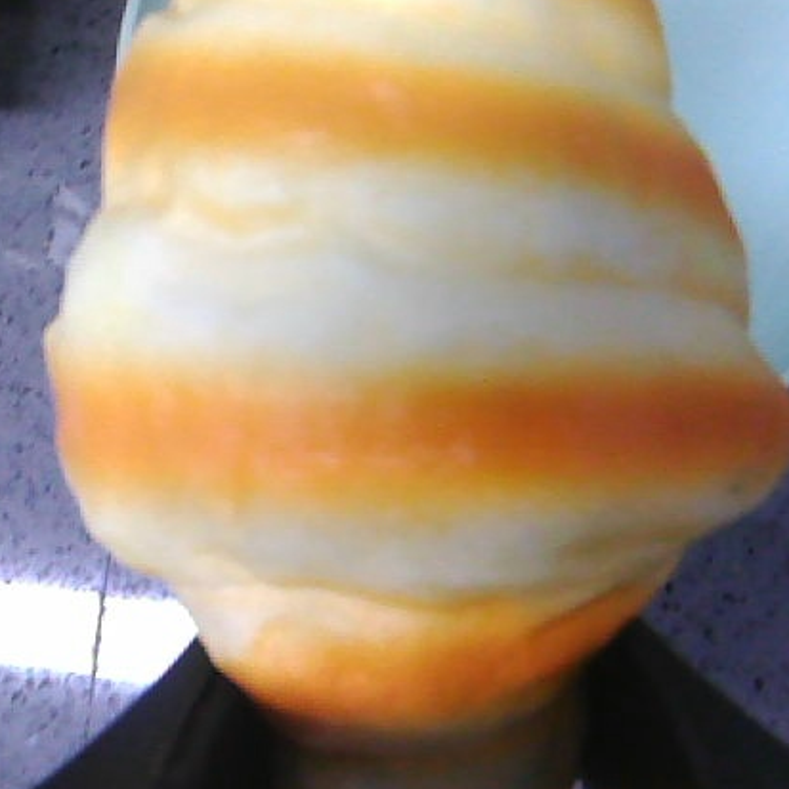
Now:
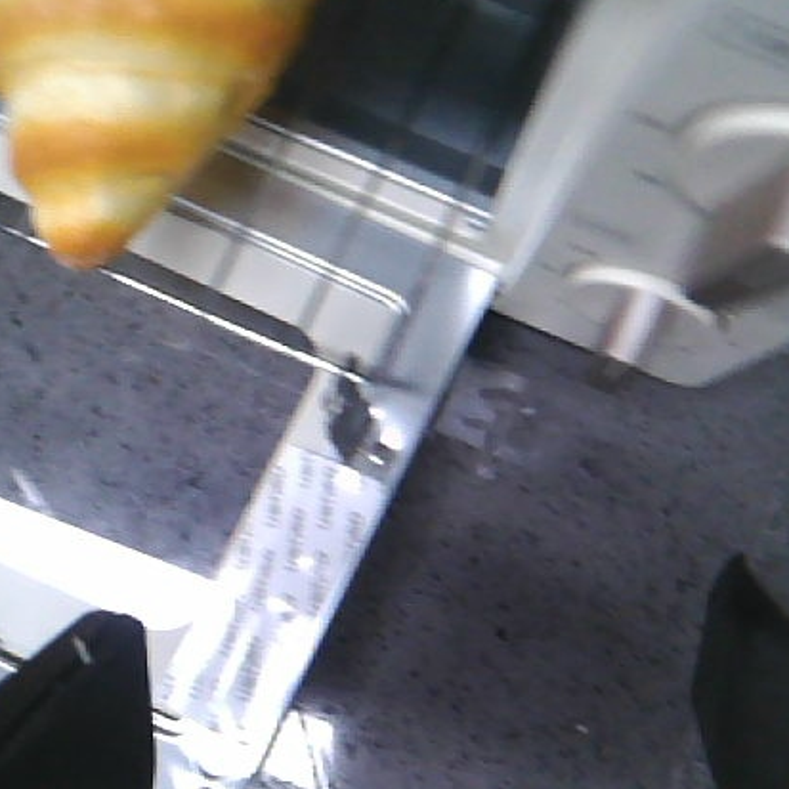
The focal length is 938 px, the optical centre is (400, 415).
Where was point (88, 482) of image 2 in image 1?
out of view
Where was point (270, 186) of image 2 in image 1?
out of view
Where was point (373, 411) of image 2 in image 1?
out of view
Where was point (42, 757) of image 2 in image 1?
on the gripper
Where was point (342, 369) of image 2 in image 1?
out of view
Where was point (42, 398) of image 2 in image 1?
out of view
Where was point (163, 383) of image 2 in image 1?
out of view
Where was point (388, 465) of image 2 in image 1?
out of view
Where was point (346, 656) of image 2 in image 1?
out of view
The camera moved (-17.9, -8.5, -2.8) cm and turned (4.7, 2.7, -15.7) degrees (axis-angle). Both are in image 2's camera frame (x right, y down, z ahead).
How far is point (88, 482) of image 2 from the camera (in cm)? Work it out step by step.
Same point in image 1: out of view, so can't triangulate
Depth ≈ 28.4 cm
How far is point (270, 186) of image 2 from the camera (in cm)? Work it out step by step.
Same point in image 1: out of view, so can't triangulate
Depth ≈ 26.0 cm
